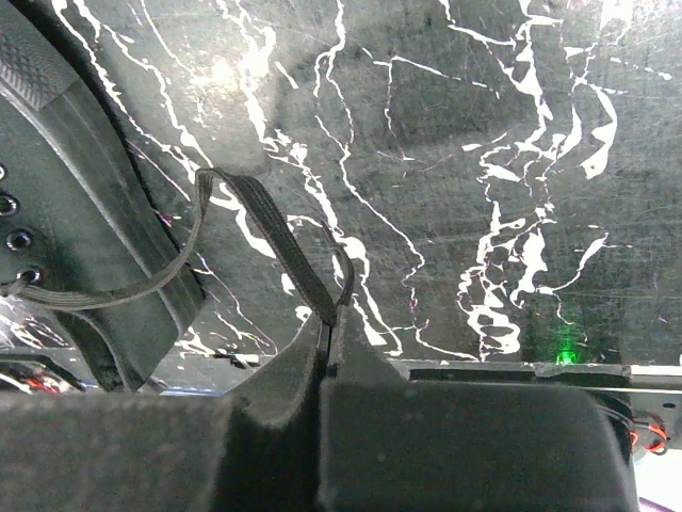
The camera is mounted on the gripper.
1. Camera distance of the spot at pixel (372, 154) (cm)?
18.9 centimeters.
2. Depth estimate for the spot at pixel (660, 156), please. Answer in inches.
6.1 inches.
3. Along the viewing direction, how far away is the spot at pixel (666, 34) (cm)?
12.9 centimeters.
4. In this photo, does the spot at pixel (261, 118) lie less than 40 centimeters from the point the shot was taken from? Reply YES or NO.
YES.
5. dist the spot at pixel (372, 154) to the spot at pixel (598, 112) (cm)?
8.3 centimeters.
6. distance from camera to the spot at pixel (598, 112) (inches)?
5.9 inches.
